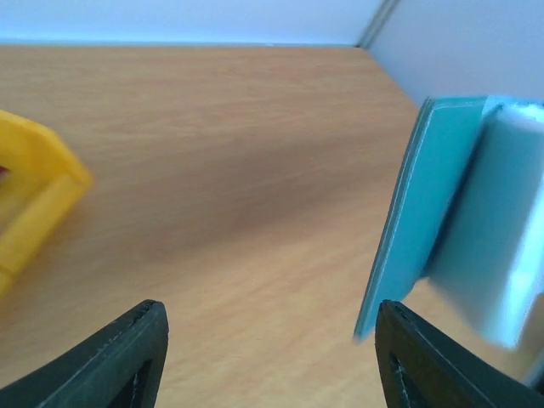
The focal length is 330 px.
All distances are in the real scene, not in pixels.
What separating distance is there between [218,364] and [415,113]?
67.4 cm

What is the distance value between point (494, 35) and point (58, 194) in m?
0.790

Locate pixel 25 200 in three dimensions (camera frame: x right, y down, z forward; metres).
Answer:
(-0.250, -0.001, 0.338)

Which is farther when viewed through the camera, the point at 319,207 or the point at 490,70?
the point at 490,70

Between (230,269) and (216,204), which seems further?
(216,204)

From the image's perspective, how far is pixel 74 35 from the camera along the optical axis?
510mm

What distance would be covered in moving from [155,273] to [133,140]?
186mm

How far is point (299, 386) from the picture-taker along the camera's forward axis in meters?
0.335

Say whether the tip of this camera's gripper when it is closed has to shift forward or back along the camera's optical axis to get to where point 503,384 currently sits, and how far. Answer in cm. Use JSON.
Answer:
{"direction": "back", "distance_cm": 4.0}

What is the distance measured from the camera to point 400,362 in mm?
81

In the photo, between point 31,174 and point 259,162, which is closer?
point 31,174

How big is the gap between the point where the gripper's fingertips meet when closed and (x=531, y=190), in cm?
11.4

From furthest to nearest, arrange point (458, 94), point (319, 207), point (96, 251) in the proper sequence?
point (458, 94) > point (319, 207) > point (96, 251)

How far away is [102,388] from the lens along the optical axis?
63mm

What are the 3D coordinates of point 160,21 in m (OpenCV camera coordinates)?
(-0.186, -0.306, 0.562)

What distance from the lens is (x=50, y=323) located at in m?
0.291

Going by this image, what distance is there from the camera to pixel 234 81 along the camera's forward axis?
57.9cm

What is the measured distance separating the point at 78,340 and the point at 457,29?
33.34 inches

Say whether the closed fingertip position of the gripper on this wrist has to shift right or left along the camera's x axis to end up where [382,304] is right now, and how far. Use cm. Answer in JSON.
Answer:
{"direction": "right", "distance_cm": 3.1}

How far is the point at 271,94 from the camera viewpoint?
59.7 centimetres

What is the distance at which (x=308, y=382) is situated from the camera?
1.117 ft

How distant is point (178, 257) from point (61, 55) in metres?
0.350

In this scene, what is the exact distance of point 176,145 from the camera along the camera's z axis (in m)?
0.453

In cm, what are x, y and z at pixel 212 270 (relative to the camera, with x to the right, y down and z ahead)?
(-6.3, 7.7, 37.2)

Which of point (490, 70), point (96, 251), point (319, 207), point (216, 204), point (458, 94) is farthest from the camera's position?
point (458, 94)

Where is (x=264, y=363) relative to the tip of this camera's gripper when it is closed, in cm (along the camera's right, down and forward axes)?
(-0.5, 13.1, 24.1)

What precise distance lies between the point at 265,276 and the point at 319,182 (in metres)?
0.187
